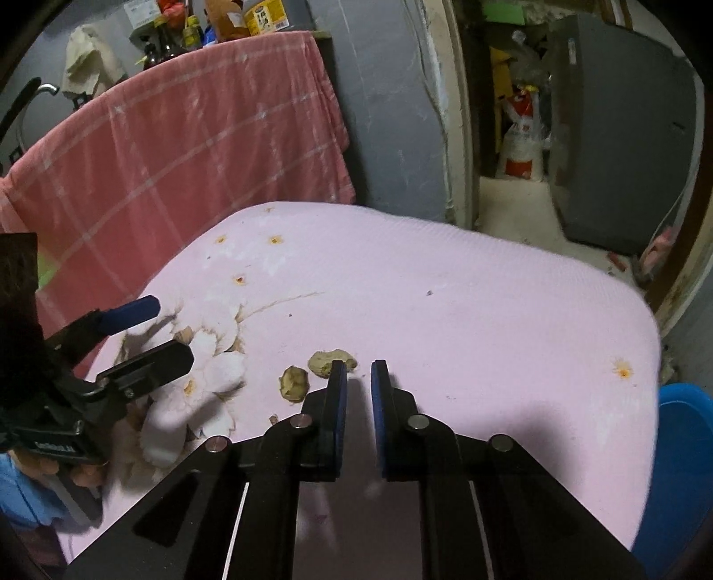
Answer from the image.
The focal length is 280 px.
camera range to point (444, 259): 17.9 centimeters
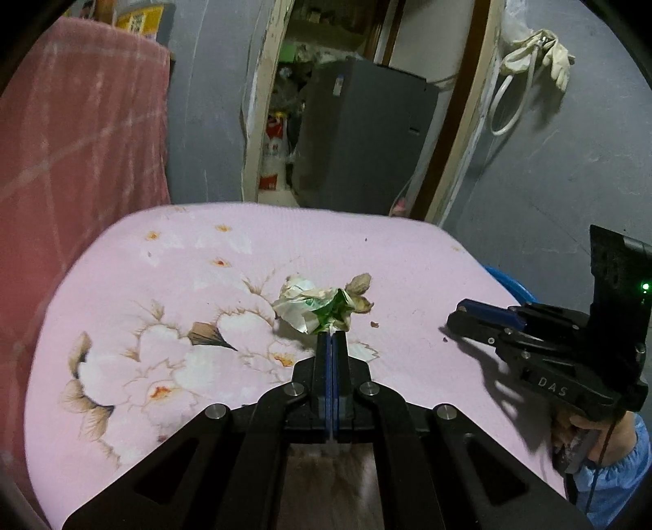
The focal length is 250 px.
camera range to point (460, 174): 79.7 centimeters
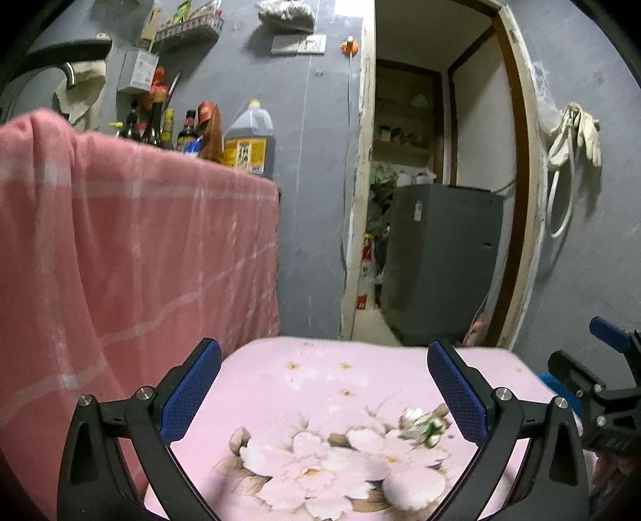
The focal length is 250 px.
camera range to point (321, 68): 56.0 centimeters
